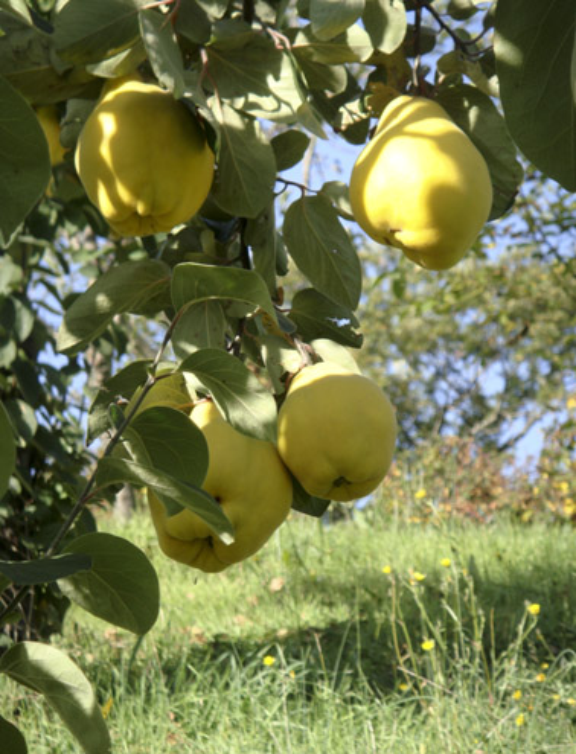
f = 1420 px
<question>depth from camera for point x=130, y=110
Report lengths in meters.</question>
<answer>Around 0.875 meters.</answer>
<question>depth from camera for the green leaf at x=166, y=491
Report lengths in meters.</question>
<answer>Around 0.789 meters.</answer>
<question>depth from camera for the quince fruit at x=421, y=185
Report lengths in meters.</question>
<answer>Around 0.838 meters.</answer>
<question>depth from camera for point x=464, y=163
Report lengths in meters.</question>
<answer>Around 0.848 meters.</answer>
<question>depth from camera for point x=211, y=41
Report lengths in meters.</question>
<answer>Around 0.918 meters.</answer>
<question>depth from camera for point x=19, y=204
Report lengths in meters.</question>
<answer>Around 0.717 meters.</answer>
